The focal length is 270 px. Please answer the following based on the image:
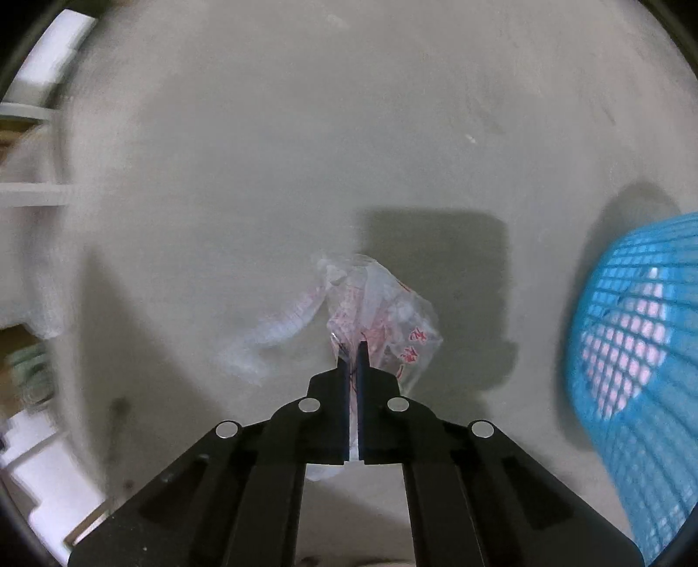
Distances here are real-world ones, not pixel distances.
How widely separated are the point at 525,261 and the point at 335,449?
5.95 inches

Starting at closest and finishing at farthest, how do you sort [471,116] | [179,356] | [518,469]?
[518,469], [471,116], [179,356]

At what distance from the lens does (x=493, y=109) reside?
0.432 ft

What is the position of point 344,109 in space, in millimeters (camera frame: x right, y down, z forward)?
(-8, -116, 145)

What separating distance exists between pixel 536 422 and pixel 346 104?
26.6cm

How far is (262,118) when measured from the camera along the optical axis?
5.93 inches

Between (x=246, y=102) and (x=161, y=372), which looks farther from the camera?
(x=161, y=372)

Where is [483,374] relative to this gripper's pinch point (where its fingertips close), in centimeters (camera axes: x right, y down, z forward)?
(8.2, 1.8, 2.7)

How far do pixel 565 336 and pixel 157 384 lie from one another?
34.6cm

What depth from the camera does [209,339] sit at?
6.91 inches

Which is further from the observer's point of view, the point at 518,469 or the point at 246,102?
the point at 246,102

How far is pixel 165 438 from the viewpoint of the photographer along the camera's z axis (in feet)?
0.682

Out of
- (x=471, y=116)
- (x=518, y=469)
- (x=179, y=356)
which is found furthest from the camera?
(x=179, y=356)

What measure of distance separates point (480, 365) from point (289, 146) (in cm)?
18.6

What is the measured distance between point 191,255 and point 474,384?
0.713ft

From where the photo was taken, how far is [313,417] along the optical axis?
73mm

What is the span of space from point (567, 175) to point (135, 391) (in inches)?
17.27

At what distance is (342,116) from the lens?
0.146 m

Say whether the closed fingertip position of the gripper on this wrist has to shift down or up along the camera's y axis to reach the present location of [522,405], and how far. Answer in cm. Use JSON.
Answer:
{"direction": "down", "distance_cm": 4.7}

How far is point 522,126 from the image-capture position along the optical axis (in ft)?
0.426

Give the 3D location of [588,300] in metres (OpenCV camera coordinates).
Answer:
(0.154, 0.007, 0.130)

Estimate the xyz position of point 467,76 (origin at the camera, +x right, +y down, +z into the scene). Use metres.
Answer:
(0.076, -0.147, 0.129)

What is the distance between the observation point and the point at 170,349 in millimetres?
185

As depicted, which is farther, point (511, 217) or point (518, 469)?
point (511, 217)

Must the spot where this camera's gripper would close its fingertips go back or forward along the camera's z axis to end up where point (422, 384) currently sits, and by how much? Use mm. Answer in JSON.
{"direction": "forward", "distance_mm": 33}

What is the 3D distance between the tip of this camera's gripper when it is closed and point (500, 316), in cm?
9.3

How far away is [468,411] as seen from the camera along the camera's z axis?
0.160m
